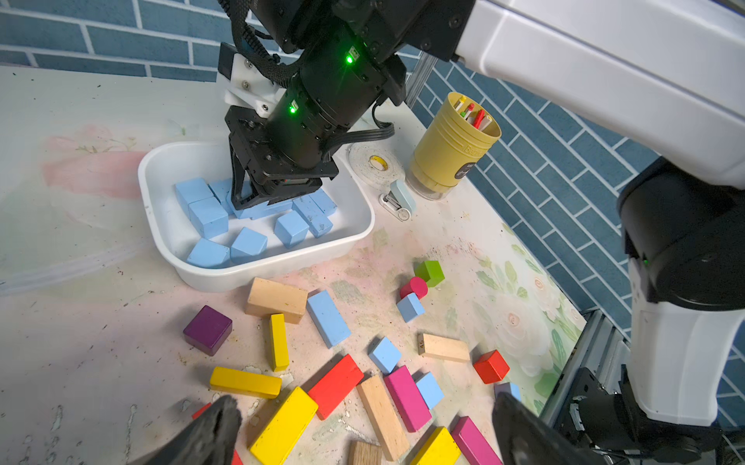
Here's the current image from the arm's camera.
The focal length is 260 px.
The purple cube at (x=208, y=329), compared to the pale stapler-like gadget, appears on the left side in the image.
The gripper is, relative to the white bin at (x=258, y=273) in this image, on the right.
